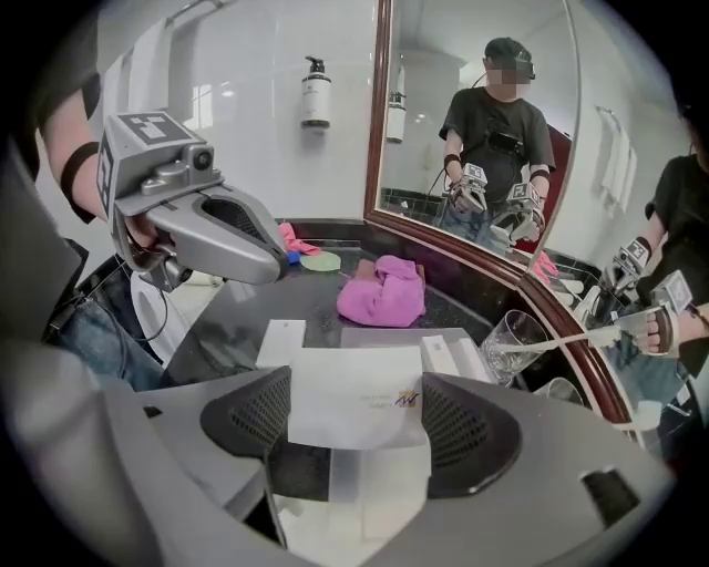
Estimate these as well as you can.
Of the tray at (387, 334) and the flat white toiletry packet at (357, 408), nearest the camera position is the flat white toiletry packet.
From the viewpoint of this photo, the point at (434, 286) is 0.364 m away.
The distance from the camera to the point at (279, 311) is 0.298 m.
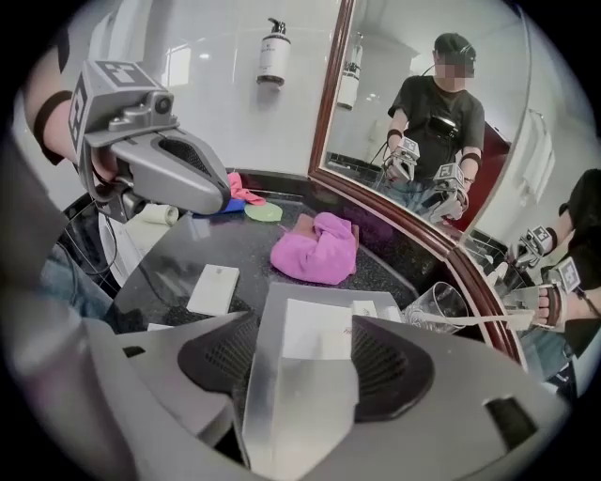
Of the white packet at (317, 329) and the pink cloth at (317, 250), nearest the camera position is the white packet.
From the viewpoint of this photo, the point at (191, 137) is 0.105 m away.
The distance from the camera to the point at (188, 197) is 0.084 m.
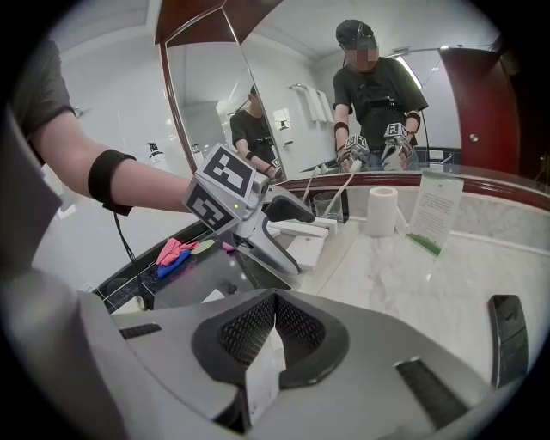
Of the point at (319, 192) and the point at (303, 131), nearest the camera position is the point at (319, 192).
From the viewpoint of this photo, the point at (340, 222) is 0.347 m away.
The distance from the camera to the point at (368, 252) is 0.238 m.
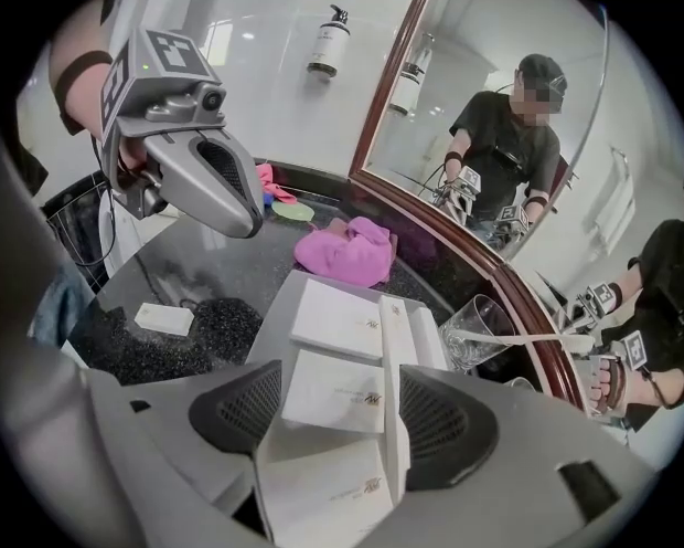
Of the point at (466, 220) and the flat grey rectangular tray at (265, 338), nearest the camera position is the flat grey rectangular tray at (265, 338).
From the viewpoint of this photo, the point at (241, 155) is 0.119 m away.
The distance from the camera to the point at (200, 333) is 0.146 m.
